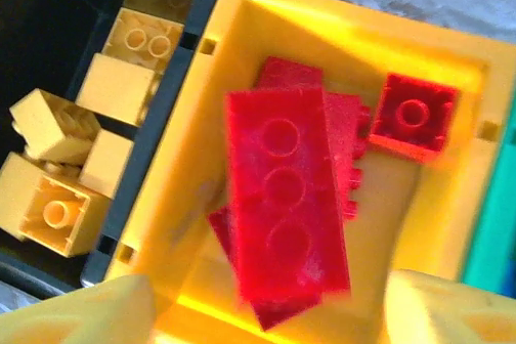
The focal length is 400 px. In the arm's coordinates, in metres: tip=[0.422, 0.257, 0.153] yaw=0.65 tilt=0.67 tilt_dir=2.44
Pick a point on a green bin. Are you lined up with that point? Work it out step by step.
Green bin: pixel (495, 202)
Spot straight below the gripper: (309, 254)
Error right in the image ≈ 0.070 m
Error up in the image ≈ 0.021 m
Image right, in the arm's axes = (cos(yaw), sin(yaw)) = (cos(0.65), sin(0.65)) = (0.796, 0.605)
Image up, in the arm's axes = (-sin(yaw), cos(yaw)) = (-0.605, 0.796)
Move = error right × image right + error up × image up = 0.070 × (0.796, 0.605) + 0.021 × (-0.605, 0.796) = (0.043, 0.059) m
Goal = tip + move = (0.422, 0.257) + (0.043, 0.059) = (0.465, 0.316) m
Distance to move = √(0.043² + 0.059²) = 0.073 m
Lined up (within 0.02 m)? 0.073 ≥ 0.02, so no
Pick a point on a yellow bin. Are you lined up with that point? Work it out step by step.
Yellow bin: pixel (244, 7)
Spot straight below the gripper: (309, 254)
Error right in the image ≈ -0.018 m
Error up in the image ≈ 0.105 m
Image right, in the arm's axes = (cos(yaw), sin(yaw)) = (cos(0.65), sin(0.65)) = (0.796, 0.605)
Image up, in the arm's axes = (-sin(yaw), cos(yaw)) = (-0.605, 0.796)
Move = error right × image right + error up × image up = -0.018 × (0.796, 0.605) + 0.105 × (-0.605, 0.796) = (-0.078, 0.073) m
Goal = tip + move = (0.422, 0.257) + (-0.078, 0.073) = (0.344, 0.330) m
Distance to move = √((-0.078)² + 0.073²) = 0.107 m
Lined up (within 0.02 m)? 0.107 ≥ 0.02, so no
